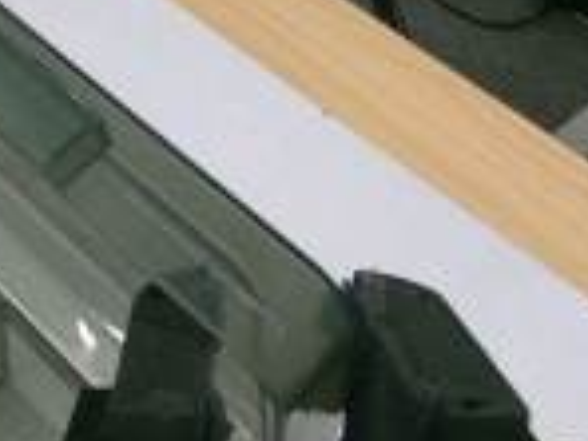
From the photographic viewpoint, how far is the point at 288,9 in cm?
44.2

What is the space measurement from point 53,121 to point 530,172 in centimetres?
33.5

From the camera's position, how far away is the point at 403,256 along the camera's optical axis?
319 millimetres

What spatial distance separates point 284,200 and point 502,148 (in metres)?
0.131

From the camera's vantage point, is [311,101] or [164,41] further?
[311,101]

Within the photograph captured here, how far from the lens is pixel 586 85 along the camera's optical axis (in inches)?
62.58

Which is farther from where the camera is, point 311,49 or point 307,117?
point 311,49

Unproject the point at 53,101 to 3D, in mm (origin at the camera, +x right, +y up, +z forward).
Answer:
(-26, 13, 92)

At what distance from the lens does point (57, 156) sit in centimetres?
9.1

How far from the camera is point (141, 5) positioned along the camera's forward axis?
38.4cm

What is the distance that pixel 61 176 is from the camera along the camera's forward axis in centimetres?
9.1

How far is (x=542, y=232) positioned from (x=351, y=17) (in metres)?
0.151

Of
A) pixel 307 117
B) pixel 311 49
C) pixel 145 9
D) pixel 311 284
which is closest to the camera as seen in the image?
pixel 311 284

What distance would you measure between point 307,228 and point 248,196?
2.5 centimetres

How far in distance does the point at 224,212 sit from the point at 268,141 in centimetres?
25.7

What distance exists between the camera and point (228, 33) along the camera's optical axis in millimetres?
420

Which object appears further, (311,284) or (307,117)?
(307,117)

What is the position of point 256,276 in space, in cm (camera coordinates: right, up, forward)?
(-0.4, -0.6, 8.9)

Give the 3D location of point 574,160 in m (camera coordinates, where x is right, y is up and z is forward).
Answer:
(0.127, 0.026, 0.413)

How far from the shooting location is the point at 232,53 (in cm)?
37.6

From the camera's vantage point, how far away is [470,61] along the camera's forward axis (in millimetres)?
1566

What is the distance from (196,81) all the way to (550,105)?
1.274 meters

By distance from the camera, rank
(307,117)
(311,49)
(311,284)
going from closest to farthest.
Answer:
(311,284) → (307,117) → (311,49)
